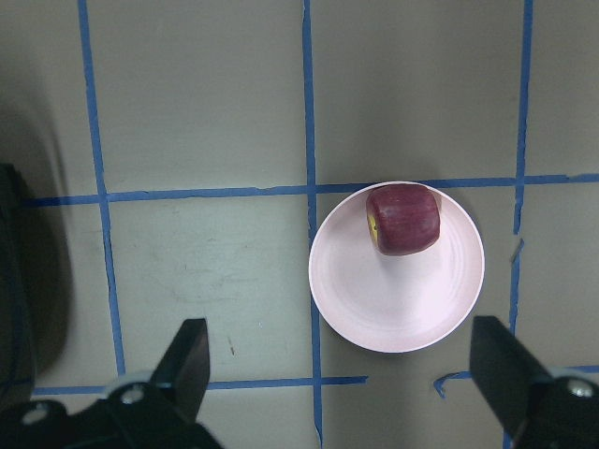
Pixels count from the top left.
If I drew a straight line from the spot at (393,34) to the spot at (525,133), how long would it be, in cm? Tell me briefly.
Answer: It comes to 18.6 cm.
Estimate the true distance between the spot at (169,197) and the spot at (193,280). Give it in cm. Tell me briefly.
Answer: Best guess: 10.1 cm.
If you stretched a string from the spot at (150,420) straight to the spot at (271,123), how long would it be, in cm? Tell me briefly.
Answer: They're about 42.9 cm apart.
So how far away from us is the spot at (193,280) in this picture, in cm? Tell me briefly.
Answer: About 52.1 cm.
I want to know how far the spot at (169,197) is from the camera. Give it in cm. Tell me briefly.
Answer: It's about 50.4 cm away.
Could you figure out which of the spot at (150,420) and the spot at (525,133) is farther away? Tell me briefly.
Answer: That's the spot at (525,133).
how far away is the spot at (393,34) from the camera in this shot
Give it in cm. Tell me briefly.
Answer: Around 47.7 cm.
